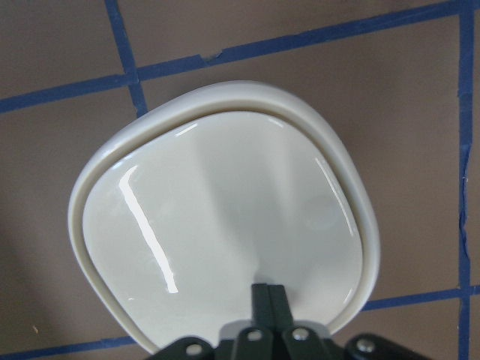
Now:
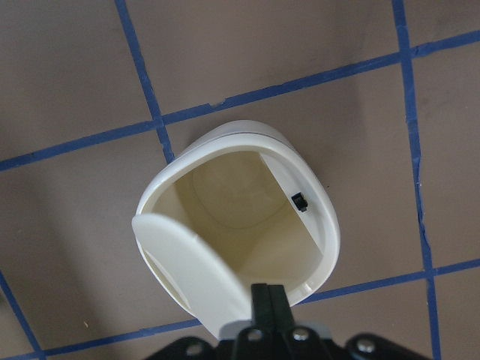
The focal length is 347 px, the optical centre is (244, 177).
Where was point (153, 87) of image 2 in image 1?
[126, 28]
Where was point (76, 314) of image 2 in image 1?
[24, 317]
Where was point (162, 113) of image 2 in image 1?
[137, 65]
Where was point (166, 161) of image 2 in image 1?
hidden
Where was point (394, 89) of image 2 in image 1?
[447, 50]
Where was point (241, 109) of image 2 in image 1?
[242, 66]
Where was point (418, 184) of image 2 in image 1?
[465, 179]
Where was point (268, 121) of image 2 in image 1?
[277, 83]
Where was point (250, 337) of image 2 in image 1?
on the gripper
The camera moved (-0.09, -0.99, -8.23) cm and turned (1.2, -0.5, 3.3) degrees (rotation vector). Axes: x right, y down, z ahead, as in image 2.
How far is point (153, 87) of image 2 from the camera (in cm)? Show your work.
Match in image 1: (126, 28)
Lens distortion: small
Without the rotation = (126, 28) rotated by (-1.2, 0.5, -3.3) degrees = (122, 44)
Shift in y = 44 - 87 = -43 px
Pixels from centre = 44 - 177 = -133 px
Depth = (focal length * move down - pixels from centre * move ahead) / shift = (347 * (-0.99) - (-133) * (-8.23)) / (-43) = (-343.53 - 1094.59) / (-43) = -1438.12 / (-43) = 33.4 cm
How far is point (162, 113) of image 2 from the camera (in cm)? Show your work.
Match in image 1: (137, 65)
Lens distortion: small
Without the rotation = (137, 65) rotated by (-1.2, 0.5, -3.3) degrees = (135, 79)
Shift in y = 79 - 113 = -34 px
Pixels from centre = 79 - 177 = -98 px
Depth = (focal length * move down - pixels from centre * move ahead) / shift = (347 * (-0.99) - (-98) * (-8.23)) / (-34) = (-343.53 - 806.54) / (-34) = -1150.07 / (-34) = 33.8 cm
